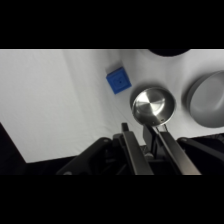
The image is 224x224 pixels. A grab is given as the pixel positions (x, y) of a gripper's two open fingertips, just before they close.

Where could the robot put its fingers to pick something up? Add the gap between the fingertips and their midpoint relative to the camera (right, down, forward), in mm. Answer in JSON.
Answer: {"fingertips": [[107, 86], [130, 74]], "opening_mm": 78, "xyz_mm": [20, -102, 372]}

